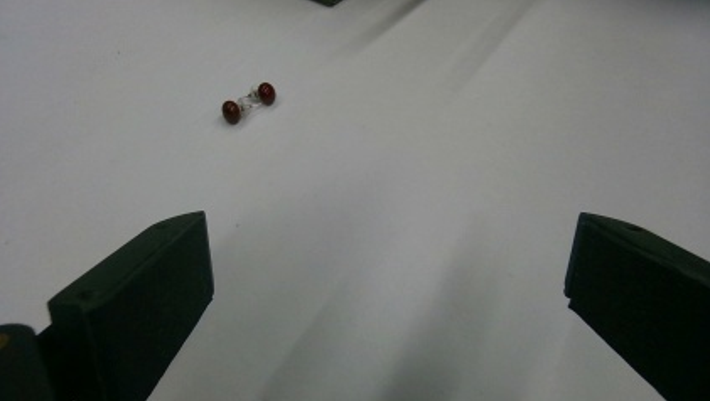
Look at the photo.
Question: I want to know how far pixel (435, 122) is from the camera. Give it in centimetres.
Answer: About 19.7 centimetres.

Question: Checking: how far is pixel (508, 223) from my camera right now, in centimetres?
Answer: Somewhere near 16.0 centimetres.

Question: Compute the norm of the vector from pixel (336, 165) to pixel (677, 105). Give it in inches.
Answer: It's about 8.2 inches.

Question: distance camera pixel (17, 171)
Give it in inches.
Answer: I'd say 6.6 inches.

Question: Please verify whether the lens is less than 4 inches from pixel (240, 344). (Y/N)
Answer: N

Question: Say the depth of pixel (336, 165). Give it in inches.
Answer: Approximately 6.9 inches.

